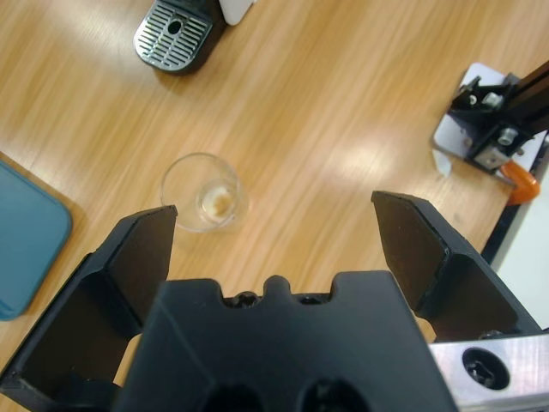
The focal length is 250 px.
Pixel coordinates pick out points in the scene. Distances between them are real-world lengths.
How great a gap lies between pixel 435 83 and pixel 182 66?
0.979ft

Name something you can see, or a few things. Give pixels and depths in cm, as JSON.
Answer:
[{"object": "pale brown trace", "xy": [219, 200], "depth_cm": 30.8}]

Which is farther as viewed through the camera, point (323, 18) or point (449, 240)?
point (323, 18)

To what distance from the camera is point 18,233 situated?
1.047 feet

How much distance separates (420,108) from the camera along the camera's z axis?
0.30 meters

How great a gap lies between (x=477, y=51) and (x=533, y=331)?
15.08 inches

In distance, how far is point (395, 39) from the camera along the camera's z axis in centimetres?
30.7

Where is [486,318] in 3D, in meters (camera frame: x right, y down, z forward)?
(0.055, 0.025, 0.067)

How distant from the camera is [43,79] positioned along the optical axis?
33.2cm

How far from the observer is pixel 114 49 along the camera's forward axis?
1.076 ft

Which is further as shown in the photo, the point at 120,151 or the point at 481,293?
the point at 120,151

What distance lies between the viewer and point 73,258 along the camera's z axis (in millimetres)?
315

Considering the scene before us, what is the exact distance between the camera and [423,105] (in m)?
0.30

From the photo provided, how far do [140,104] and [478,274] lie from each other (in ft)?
1.24

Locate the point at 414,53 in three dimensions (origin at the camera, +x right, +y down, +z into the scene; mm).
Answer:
(163, -204, 304)

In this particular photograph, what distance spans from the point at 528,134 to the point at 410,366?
0.32m

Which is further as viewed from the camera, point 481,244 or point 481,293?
point 481,244

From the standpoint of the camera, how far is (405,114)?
300mm
